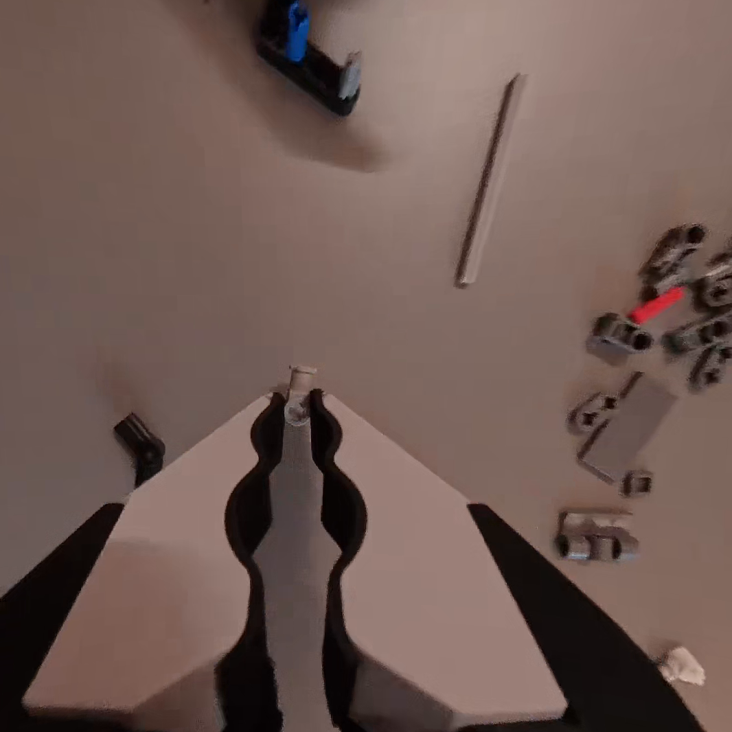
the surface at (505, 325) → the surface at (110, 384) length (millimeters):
120
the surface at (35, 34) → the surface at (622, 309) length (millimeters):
182
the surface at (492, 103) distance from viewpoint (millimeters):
174
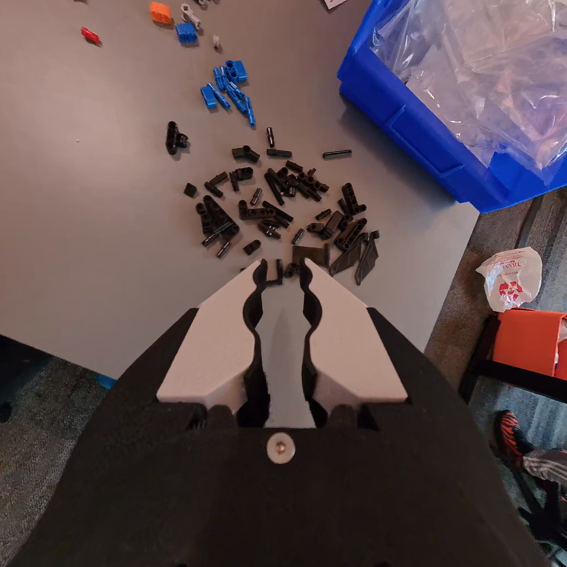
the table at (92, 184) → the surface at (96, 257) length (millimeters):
56
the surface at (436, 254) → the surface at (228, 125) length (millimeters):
254
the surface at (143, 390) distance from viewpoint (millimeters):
64
